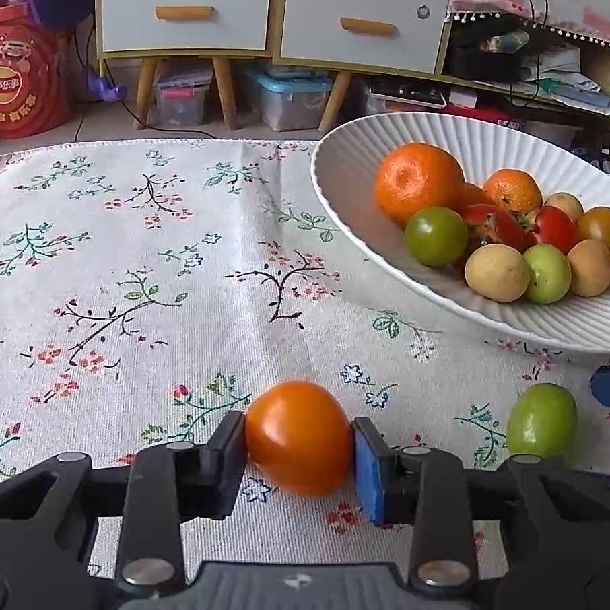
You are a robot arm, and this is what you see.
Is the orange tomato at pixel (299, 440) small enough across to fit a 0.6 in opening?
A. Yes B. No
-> B
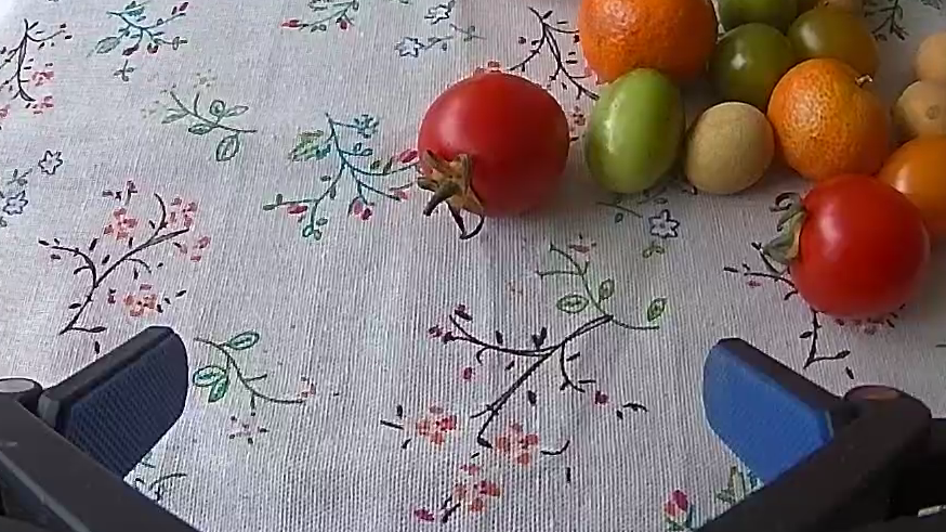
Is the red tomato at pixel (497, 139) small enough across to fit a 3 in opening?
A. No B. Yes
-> B
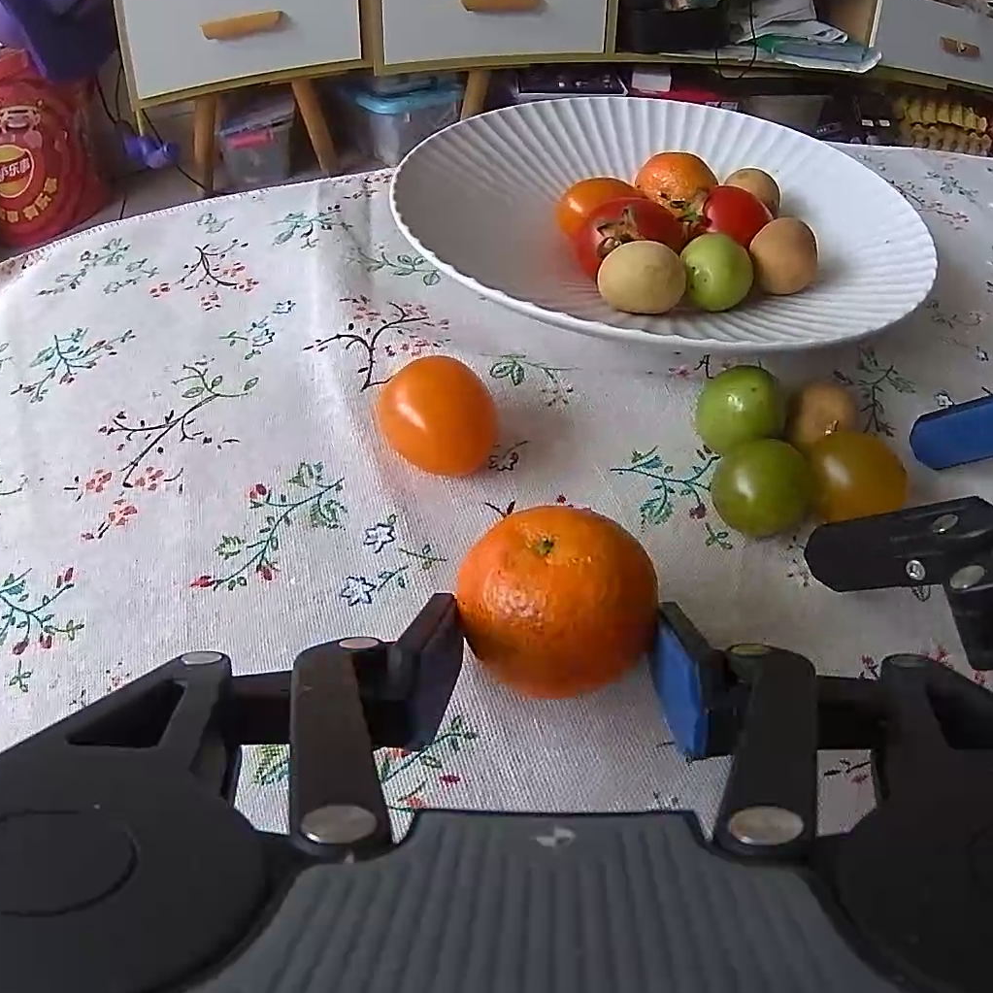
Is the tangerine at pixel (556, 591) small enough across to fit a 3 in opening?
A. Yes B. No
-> A
